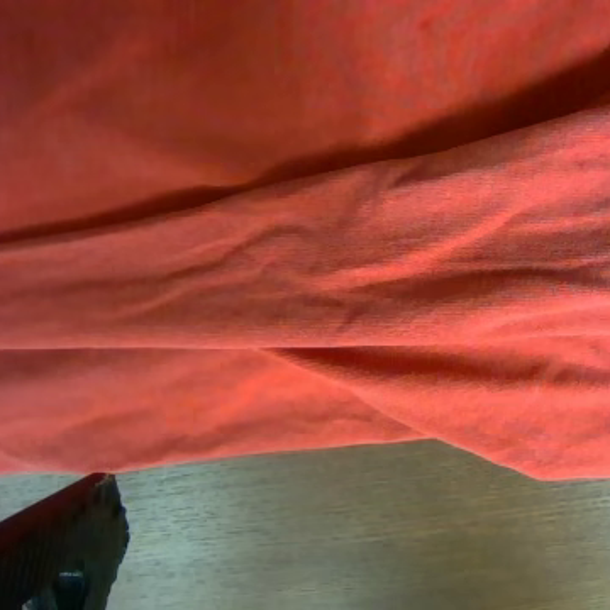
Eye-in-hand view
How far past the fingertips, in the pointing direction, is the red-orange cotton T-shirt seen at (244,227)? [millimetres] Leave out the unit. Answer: 117
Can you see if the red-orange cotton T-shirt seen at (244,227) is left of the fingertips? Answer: yep
